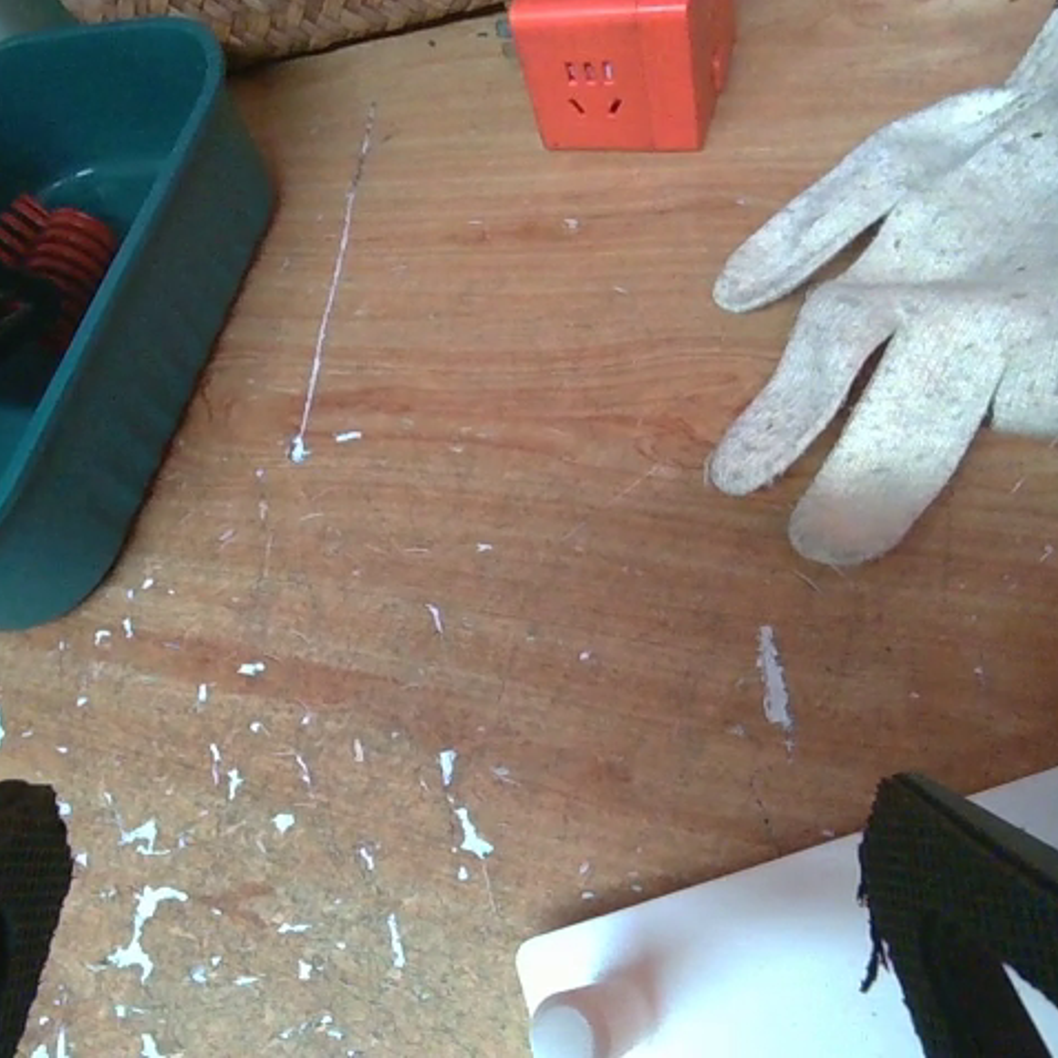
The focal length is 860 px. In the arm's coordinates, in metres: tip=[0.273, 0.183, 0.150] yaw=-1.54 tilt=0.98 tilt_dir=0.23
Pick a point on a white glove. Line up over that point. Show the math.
White glove: at (1010, 277)
Where the gripper would land: (627, 901)
Gap right in the image ~ 0.115 m
Gap up in the image ~ 0.144 m
Image right, in the arm's axes = (cos(yaw), sin(yaw)) = (cos(-1.54), sin(-1.54)) = (0.031, -1.000)
Image up, in the arm's axes = (-sin(yaw), cos(yaw)) = (1.000, 0.031)
Move = gap right * image right + gap up * image up = 0.115 * (0.031, -1.000) + 0.144 * (1.000, 0.031) = (0.148, -0.111) m
Target = tip + move = (0.273, 0.183) + (0.148, -0.111) = (0.421, 0.072) m
Distance to move = sqrt(0.148**2 + (-0.111)**2) = 0.185 m
Lined up already (within 0.02 m)? 0.185 >= 0.02, so no
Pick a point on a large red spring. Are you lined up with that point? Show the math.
Large red spring: at (60, 244)
Where the gripper would land: (627, 901)
Gap right in the image ~ -0.204 m
Gap up in the image ~ 0.247 m
Image right, in the arm's axes = (cos(yaw), sin(yaw)) = (cos(-1.54), sin(-1.54)) = (0.031, -1.000)
Image up, in the arm's axes = (-sin(yaw), cos(yaw)) = (1.000, 0.031)
Move = gap right * image right + gap up * image up = -0.204 * (0.031, -1.000) + 0.247 * (1.000, 0.031) = (0.241, 0.212) m
Target = tip + move = (0.273, 0.183) + (0.241, 0.212) = (0.514, 0.395) m
Distance to move = sqrt(0.241**2 + 0.212**2) = 0.321 m
Lined up (within 0.02 m)? 0.321 >= 0.02, so no
